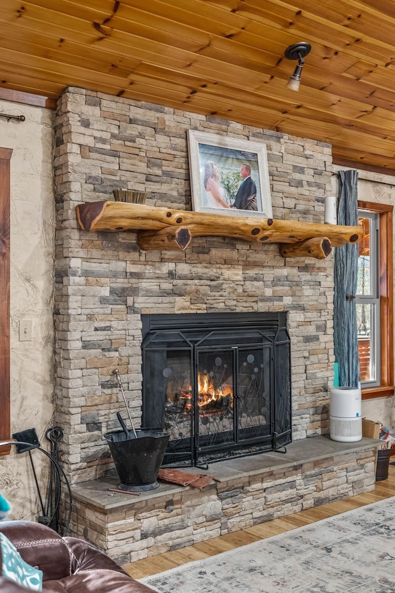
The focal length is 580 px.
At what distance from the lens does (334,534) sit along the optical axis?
3533 millimetres

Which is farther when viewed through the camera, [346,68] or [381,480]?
[381,480]

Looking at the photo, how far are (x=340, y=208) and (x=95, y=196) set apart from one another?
2366 millimetres

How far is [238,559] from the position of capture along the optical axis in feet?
10.5

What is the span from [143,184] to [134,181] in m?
0.06

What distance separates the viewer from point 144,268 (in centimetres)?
369

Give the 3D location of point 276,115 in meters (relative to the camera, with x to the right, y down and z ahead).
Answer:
(0.55, -1.26, 4.05)

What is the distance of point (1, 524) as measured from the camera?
2.03 metres

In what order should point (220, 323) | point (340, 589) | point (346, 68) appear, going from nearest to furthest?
point (340, 589) → point (346, 68) → point (220, 323)

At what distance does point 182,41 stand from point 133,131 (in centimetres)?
79

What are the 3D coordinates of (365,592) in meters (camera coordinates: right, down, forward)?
(0.81, 1.43, 2.81)

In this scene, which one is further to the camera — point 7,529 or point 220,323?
point 220,323

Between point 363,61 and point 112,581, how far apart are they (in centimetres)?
302

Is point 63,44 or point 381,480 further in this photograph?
point 381,480

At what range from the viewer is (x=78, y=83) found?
11.0 ft

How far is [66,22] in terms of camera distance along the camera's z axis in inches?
106

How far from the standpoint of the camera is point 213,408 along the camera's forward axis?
4.02m

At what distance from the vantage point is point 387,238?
5.57m

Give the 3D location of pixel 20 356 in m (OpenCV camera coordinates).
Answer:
(-1.03, 0.35, 3.39)

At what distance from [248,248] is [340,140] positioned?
49.9 inches

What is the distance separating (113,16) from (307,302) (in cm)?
264

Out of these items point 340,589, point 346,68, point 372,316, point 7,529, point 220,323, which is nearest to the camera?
point 7,529

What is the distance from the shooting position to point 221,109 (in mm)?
3865
